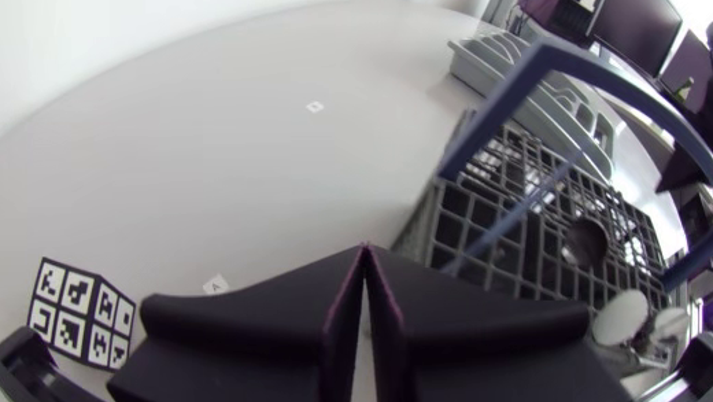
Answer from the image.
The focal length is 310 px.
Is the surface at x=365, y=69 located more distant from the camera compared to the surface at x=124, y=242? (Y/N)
Y

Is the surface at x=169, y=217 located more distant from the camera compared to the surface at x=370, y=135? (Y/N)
N

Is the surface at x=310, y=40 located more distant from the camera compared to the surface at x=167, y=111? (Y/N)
Y

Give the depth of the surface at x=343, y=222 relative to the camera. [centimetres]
Roughly 27.4 cm

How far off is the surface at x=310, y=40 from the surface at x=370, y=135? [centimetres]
Roughly 23.4 cm

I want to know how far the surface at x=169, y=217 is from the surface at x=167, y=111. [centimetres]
Roughly 14.5 cm

